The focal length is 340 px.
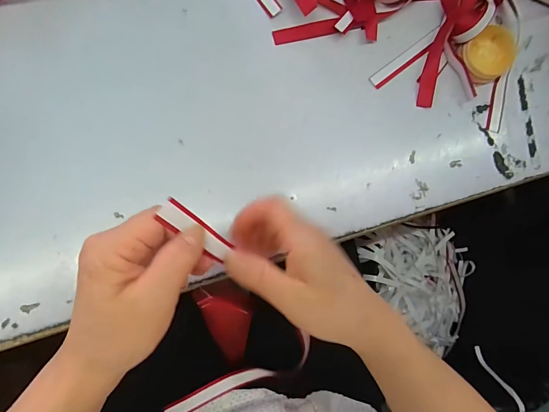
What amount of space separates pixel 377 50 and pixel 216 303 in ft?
1.348

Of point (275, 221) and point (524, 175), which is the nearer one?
point (275, 221)

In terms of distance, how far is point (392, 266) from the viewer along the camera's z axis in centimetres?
66.1

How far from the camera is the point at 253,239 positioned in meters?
0.265

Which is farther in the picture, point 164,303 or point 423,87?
point 423,87

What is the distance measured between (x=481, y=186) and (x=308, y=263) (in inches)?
10.20

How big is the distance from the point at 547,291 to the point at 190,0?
821 mm

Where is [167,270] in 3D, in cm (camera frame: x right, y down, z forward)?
(-5.7, 3.5, 18.5)

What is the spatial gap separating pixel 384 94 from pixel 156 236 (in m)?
0.287

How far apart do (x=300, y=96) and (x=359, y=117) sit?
0.067m

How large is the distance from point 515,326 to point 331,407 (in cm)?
65.3

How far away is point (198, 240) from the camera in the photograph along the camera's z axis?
0.666 ft

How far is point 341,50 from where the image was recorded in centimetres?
36.3

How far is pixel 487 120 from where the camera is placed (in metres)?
0.382

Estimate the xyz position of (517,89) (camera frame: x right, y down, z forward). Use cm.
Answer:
(27.2, -13.0, 38.6)

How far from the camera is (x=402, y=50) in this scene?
37.6cm

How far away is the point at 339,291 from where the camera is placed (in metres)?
0.213

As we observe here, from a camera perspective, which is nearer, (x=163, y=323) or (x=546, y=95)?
(x=163, y=323)

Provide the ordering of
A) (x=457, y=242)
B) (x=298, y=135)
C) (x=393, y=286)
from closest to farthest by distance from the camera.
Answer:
(x=298, y=135)
(x=393, y=286)
(x=457, y=242)

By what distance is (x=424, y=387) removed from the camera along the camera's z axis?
0.241m

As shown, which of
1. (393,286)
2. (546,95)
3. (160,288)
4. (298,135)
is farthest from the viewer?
(393,286)

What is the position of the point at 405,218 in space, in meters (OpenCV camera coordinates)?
(0.135, 0.013, 0.355)

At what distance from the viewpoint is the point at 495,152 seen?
0.377 meters
